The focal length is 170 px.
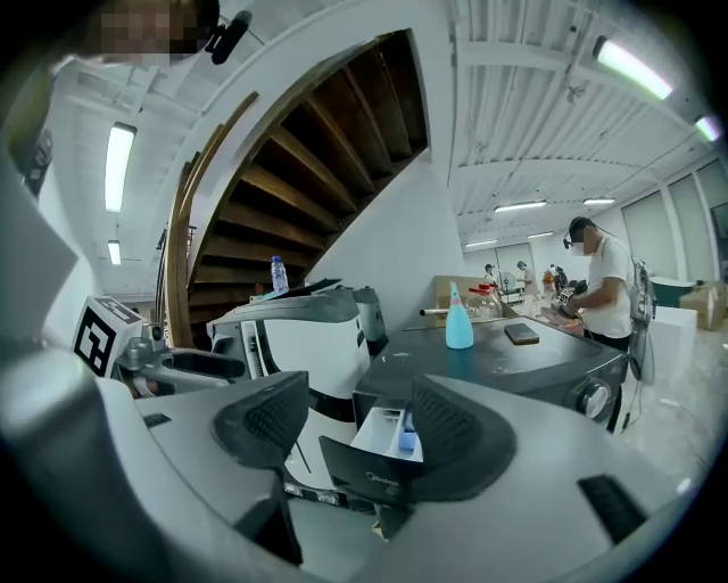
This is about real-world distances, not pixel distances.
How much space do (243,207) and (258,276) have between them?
2.410 ft

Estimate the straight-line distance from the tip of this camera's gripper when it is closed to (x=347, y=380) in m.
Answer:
0.538

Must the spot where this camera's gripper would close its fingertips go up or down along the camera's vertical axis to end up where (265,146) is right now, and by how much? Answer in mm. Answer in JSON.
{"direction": "up", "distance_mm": 850}

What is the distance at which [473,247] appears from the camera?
5.171 meters

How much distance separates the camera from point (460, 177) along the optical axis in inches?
83.63

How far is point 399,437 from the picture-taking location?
0.238 meters

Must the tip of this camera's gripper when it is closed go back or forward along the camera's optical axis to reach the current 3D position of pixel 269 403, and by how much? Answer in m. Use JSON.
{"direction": "back", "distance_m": 0.052}

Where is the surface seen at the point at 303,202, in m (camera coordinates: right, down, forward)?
(-0.496, -0.692, 1.260)

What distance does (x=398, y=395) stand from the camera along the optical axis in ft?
0.946

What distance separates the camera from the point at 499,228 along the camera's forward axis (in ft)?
13.825

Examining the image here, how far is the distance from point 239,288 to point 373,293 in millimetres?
1300

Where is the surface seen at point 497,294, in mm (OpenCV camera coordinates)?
(838, 42, 921)

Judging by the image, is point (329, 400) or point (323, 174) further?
point (323, 174)

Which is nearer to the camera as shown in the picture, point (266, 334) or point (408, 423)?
point (408, 423)

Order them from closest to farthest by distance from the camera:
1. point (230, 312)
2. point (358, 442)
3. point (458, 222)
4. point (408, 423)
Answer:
point (358, 442) → point (408, 423) → point (230, 312) → point (458, 222)

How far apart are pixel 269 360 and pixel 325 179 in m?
1.266

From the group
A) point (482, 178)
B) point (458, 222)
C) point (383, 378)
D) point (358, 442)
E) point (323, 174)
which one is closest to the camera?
point (358, 442)

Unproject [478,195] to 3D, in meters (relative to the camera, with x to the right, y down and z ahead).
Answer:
(2.197, -1.784, 2.719)

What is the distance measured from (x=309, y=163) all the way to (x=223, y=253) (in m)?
0.875

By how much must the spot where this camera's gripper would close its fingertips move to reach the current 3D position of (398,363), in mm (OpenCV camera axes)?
(99, 153, 329)

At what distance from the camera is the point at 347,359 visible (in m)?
0.594

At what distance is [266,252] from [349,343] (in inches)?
49.28

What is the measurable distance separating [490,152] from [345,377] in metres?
2.912

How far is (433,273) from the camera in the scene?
164.8cm

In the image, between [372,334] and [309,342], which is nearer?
[309,342]

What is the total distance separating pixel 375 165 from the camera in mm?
1474

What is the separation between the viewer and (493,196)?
272.5cm
